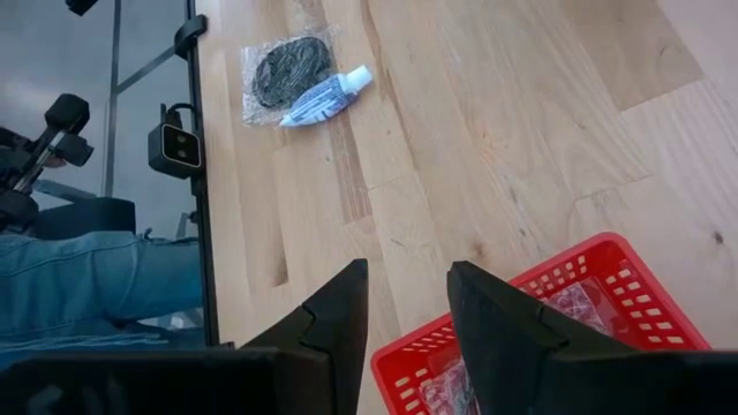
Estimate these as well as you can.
[request] Is the TCP nearer the package located at (288,65) or the tube? Return JSON.
[reply] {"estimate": "tube"}
